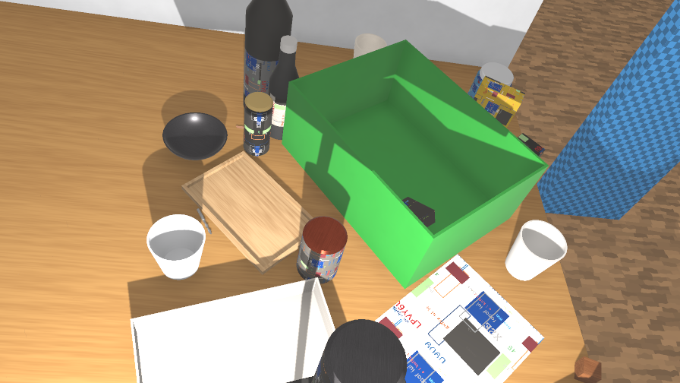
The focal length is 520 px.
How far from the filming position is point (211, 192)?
99.0 centimetres

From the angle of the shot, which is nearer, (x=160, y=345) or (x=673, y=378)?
(x=160, y=345)

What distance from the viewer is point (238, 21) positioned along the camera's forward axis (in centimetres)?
127.1

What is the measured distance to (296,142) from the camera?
1.043m

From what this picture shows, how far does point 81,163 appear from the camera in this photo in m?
0.985

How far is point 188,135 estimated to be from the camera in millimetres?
1065

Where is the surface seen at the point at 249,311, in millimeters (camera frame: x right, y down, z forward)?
(-150, 197, 860)

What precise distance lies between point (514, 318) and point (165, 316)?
60.0 centimetres

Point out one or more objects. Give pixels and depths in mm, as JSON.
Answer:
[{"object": "bowl", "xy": [195, 136], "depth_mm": 1067}, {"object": "can", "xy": [257, 123], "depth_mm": 987}, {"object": "bottle", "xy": [281, 83], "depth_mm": 990}]

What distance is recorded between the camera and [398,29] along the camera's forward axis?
1.290 meters

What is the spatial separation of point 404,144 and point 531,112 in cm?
186.2

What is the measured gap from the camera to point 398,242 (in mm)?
889

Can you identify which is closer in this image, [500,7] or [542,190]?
[500,7]

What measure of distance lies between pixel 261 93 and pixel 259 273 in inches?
13.32

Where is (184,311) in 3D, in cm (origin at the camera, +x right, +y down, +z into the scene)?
(-24.1, 18.5, 80.5)

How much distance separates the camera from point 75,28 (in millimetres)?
1209

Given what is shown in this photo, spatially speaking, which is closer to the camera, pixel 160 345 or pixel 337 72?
pixel 160 345

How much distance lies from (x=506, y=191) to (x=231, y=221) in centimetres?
49.3
